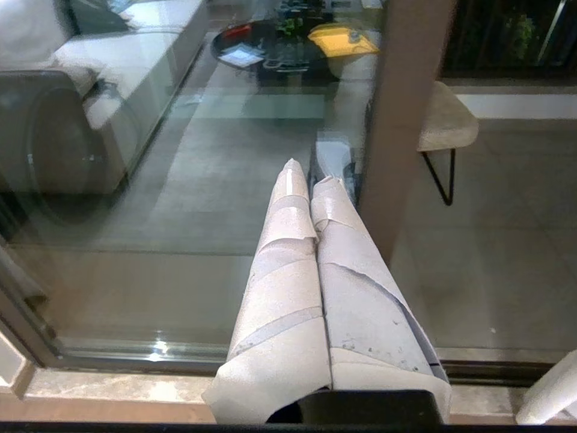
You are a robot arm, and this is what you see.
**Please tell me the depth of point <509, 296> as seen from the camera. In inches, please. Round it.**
57

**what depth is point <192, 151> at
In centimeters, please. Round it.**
68

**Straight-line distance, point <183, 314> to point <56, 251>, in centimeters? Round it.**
35

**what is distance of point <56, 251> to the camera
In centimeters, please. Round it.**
88

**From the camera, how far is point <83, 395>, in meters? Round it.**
1.14

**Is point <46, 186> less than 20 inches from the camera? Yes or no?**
no

